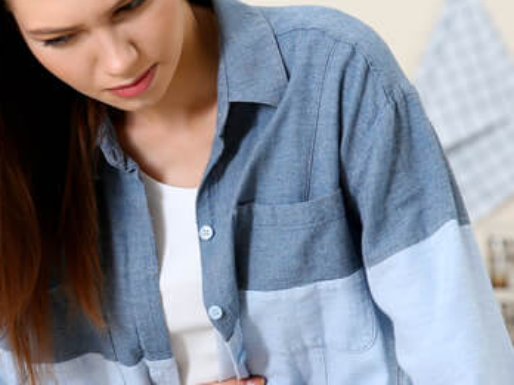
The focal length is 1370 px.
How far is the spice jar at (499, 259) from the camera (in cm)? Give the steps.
Endpoints: (495, 235), (500, 289)
Actual span ≈ 11.6 cm
Span in pixels = √((500 − 495)² + (289 − 235)²) = 54 px
Distance = focal length × actual span / span in pixels = 1370 × 11.6 / 54 = 294.3 cm
